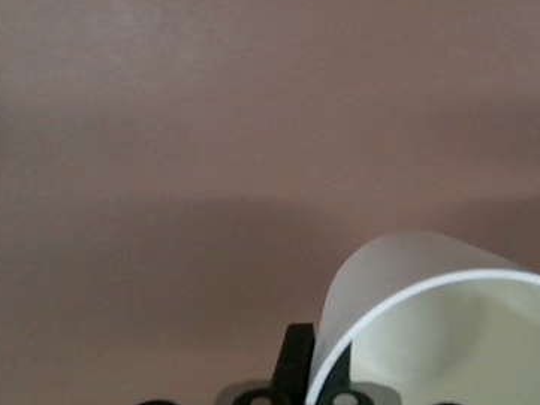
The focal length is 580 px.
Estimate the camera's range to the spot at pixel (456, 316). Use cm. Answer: It's roughly 20.5 centimetres from the lens.
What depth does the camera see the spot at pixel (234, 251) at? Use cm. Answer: Close to 30.3 centimetres.
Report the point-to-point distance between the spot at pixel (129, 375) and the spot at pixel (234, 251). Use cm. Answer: Roughly 9.0 centimetres in a straight line.
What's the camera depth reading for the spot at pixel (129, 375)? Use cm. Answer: 32.7 centimetres or so.
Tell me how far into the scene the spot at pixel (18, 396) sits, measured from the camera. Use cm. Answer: Depth: 34.0 centimetres.
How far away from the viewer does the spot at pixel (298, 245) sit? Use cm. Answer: It's roughly 29.6 centimetres from the lens.
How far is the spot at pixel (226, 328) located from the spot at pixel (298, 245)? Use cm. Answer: That's roughly 5.9 centimetres.
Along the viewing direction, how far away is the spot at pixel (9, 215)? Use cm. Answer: The spot at pixel (9, 215) sits about 31.7 centimetres away.
